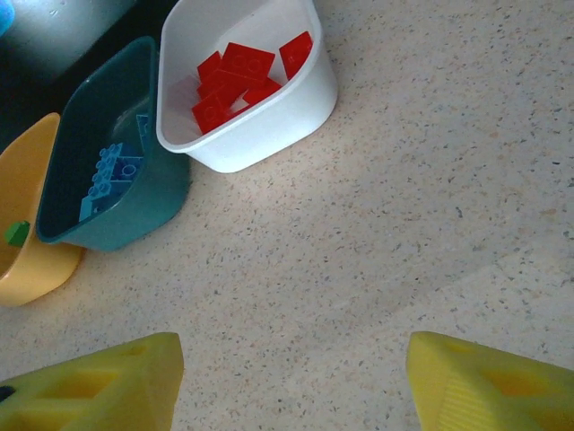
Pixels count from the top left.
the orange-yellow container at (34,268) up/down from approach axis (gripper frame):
down by 13.1 cm
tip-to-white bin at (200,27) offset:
left by 10.7 cm / up by 9.3 cm / forward by 39.9 cm
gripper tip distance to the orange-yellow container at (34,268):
37.2 cm
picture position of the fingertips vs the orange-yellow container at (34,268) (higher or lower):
lower
